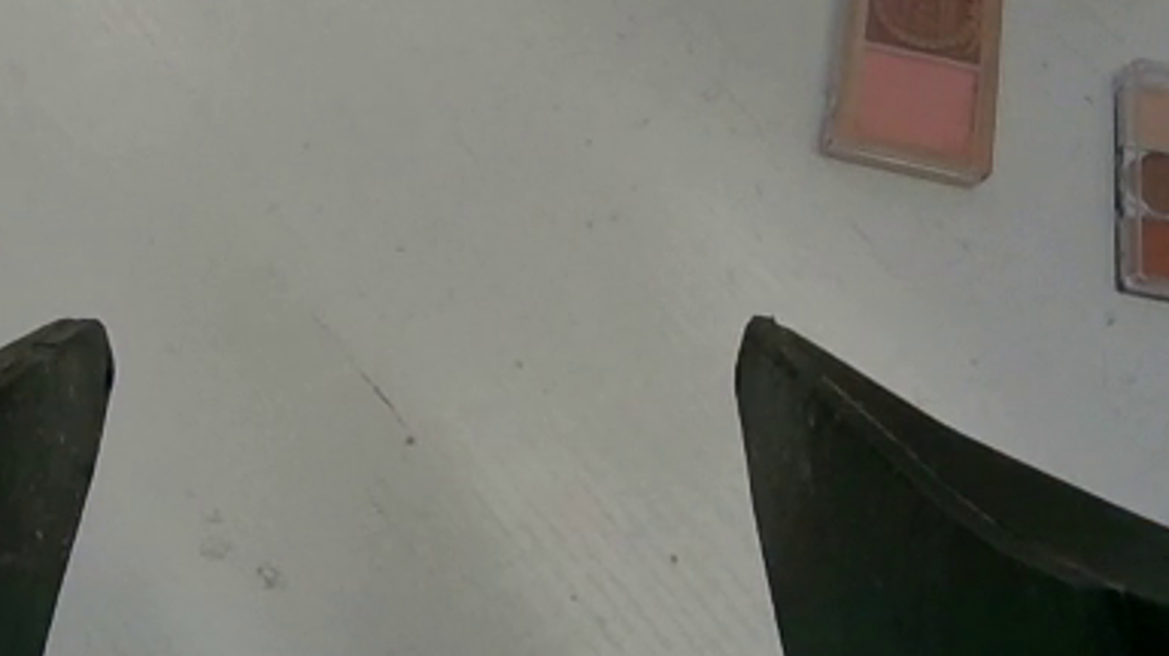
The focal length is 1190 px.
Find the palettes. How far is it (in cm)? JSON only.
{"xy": [918, 13], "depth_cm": 35.1}
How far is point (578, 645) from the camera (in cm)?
28.8
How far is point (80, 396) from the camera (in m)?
0.14
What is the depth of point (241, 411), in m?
0.31
